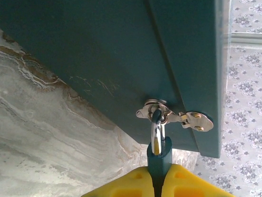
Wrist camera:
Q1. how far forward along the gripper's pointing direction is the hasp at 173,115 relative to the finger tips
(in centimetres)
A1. 0.8

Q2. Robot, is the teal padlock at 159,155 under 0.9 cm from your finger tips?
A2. nope

